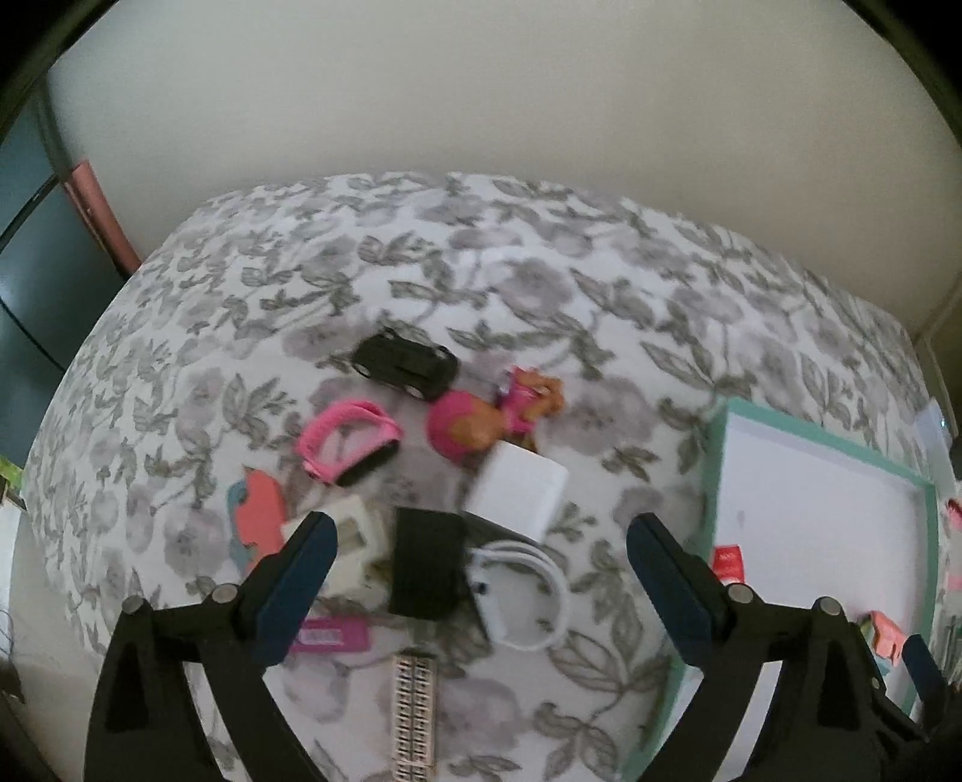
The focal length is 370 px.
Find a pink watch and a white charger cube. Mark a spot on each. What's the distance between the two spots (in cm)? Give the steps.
Pink watch: at (359, 462), depth ≈ 20.7 cm
White charger cube: at (516, 492), depth ≈ 18.1 cm
Gap across the image ≈ 8.9 cm
Depth gap = 20.7 − 18.1 = 2.6 cm
Straight-line distance = √(gap across the image² + depth gap²) = √(8.9² + 2.6²) = 9.3 cm
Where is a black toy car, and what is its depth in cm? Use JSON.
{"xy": [422, 370], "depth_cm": 22.0}
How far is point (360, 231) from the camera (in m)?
0.352
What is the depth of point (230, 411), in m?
0.249
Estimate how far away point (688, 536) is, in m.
0.183
